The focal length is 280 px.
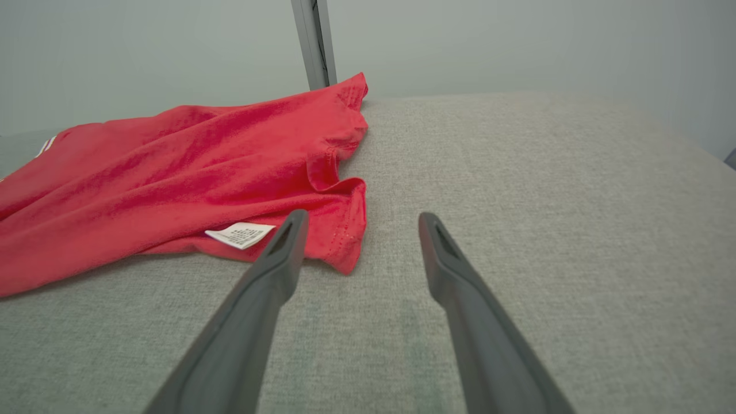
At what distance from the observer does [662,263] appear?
0.488 feet

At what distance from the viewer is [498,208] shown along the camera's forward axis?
7.35 inches

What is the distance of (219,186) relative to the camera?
19.8 centimetres

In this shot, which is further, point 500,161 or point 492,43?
point 492,43

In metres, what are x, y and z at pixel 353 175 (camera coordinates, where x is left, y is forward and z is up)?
(0.010, 0.219, 0.023)

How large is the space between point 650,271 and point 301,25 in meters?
0.62

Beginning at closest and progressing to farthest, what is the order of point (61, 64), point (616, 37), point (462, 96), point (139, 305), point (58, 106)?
point (139, 305), point (462, 96), point (616, 37), point (61, 64), point (58, 106)

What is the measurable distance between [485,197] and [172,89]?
741 mm

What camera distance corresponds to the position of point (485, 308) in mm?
70

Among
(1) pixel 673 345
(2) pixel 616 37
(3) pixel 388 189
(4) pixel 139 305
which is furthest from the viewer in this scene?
(2) pixel 616 37

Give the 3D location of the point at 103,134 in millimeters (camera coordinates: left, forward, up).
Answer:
(221, 227, 59)

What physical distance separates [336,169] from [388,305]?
0.09 metres

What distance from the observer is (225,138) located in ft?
0.81

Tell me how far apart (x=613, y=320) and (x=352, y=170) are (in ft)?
0.60

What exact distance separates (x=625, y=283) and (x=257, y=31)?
26.06 inches

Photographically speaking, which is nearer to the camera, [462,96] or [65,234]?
[65,234]

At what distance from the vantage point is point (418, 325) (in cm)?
13.6

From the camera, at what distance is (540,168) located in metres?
0.22

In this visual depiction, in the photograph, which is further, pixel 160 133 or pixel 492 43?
pixel 492 43

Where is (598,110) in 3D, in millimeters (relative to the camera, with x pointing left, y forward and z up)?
(-251, 293, 101)

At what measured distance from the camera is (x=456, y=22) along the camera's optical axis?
1.709 feet

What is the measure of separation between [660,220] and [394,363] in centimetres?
19.3

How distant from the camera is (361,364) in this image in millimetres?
125
